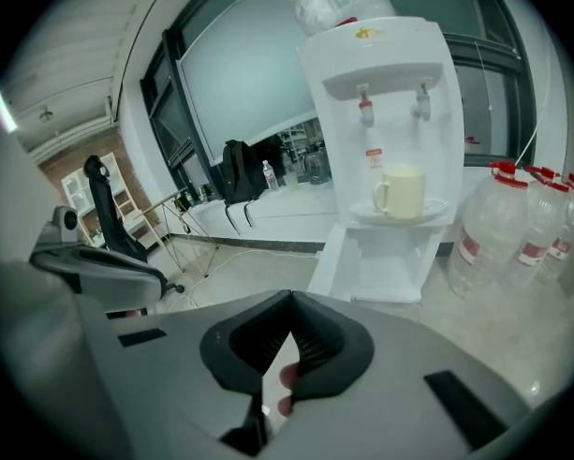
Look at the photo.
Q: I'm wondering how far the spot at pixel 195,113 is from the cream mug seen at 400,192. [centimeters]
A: ~171.0 centimeters.
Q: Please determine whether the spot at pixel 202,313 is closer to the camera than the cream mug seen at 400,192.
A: Yes.
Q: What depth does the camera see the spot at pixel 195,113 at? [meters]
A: ~0.985 meters.
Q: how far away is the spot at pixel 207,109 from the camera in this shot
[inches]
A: ~36.6 inches.
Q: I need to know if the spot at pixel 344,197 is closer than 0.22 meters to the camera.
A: No.
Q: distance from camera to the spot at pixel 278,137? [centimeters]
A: ~94.1 centimeters.
